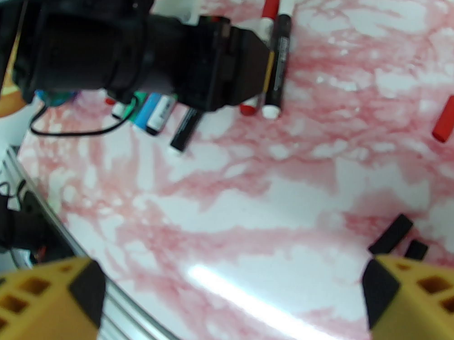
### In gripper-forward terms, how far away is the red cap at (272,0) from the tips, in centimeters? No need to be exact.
28 centimeters

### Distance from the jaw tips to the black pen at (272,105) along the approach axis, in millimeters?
190 millimeters

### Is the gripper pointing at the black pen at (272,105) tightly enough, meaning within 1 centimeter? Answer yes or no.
no

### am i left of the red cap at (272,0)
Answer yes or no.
yes

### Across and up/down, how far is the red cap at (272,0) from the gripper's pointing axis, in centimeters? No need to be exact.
4 centimeters right; 7 centimeters up

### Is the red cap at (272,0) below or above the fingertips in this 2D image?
above

